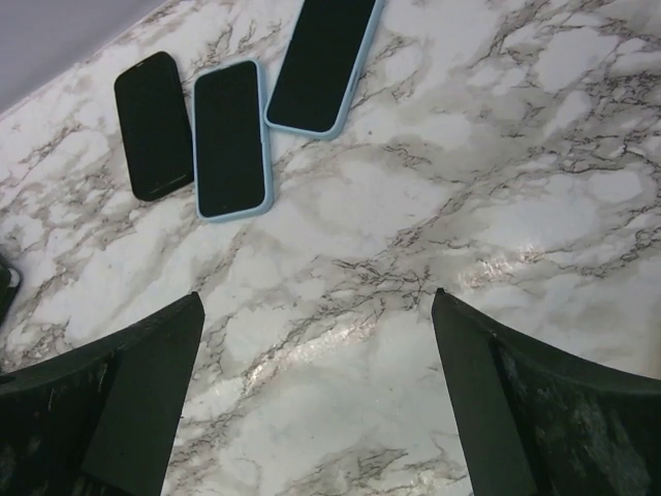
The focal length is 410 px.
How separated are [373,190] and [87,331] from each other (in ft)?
1.066

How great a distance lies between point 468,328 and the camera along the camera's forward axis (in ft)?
0.361

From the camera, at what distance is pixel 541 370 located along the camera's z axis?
0.077 metres

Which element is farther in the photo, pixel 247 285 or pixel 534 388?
pixel 247 285

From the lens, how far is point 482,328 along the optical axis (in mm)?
105

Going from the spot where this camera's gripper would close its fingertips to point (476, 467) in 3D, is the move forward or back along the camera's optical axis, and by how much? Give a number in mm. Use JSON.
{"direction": "back", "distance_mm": 43}

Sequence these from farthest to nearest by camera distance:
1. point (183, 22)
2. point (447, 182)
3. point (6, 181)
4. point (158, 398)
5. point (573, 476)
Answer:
point (6, 181) → point (183, 22) → point (447, 182) → point (158, 398) → point (573, 476)

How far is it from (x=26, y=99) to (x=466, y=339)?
1.985ft

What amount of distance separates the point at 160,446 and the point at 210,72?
369mm

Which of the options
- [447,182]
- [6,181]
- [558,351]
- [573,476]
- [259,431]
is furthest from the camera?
[6,181]

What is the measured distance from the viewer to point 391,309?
0.317 m

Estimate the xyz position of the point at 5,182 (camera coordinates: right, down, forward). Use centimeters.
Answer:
(-39.8, -8.2, 48.7)

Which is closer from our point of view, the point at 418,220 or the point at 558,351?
the point at 558,351

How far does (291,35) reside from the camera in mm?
371

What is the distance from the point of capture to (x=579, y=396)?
62 millimetres

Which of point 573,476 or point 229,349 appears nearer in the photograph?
point 573,476

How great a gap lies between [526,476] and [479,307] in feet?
0.748

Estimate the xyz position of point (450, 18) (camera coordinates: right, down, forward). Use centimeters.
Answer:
(9.8, -19.3, 33.4)

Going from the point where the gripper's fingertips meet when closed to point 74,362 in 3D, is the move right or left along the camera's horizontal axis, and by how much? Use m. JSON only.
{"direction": "left", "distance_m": 0.051}

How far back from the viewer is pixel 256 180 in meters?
0.359

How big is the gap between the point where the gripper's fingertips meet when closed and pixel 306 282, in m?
0.195

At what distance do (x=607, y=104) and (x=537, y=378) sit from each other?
29.5 centimetres

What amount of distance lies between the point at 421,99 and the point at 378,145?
0.051 meters

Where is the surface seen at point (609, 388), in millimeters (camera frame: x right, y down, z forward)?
(43, 21, 62)

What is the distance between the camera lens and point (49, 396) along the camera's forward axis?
0.229 feet

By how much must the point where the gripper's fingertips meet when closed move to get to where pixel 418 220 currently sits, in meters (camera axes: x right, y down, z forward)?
(0.073, -0.043, 0.171)

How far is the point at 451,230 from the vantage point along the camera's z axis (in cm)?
31.1
